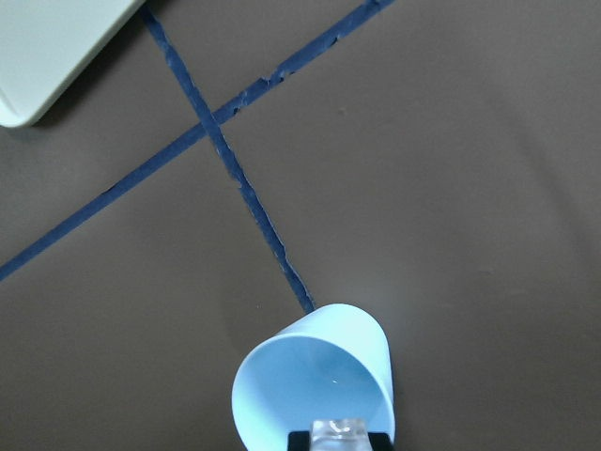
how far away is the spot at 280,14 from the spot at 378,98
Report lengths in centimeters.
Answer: About 8.1 cm apart.
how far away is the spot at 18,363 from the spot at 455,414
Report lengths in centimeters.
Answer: About 35.1 cm apart.
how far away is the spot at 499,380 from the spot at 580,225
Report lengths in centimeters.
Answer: About 9.9 cm apart.
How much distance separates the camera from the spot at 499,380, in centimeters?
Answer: Somewhere near 25.2 cm.
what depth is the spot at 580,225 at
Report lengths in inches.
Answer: Close to 9.1 in.
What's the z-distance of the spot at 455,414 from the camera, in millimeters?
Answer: Approximately 262 mm.
